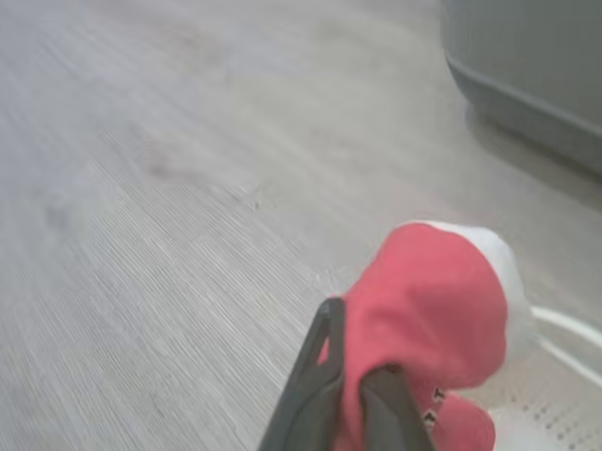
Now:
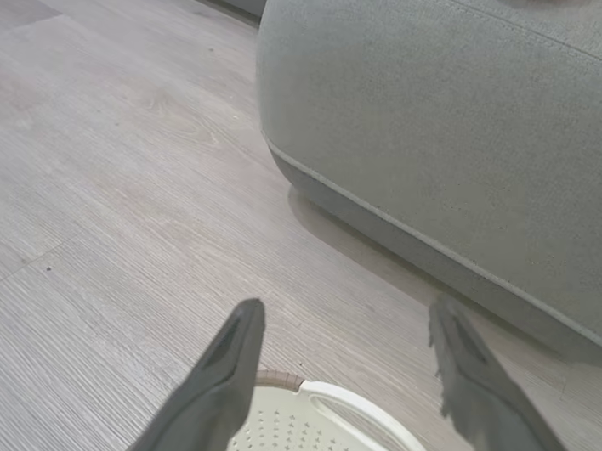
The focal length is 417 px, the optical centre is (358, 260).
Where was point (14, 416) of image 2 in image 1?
[246, 327]
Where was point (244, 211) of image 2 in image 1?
[420, 137]
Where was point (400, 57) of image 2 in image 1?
out of view
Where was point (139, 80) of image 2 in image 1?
[306, 16]
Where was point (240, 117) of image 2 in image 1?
[407, 38]
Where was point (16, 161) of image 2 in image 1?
[217, 110]
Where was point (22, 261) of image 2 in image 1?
[235, 198]
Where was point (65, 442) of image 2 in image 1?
[287, 351]
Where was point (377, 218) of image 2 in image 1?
[578, 131]
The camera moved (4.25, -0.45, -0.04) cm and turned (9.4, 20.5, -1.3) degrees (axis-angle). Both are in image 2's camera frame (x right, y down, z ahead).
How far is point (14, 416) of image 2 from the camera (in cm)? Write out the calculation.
In image 1: (246, 327)
Lens distortion: too large to triangulate
Depth by eye ≈ 41.1 cm
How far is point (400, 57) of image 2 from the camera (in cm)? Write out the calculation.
In image 1: out of view, so can't triangulate
Depth by eye ≈ 38.6 cm
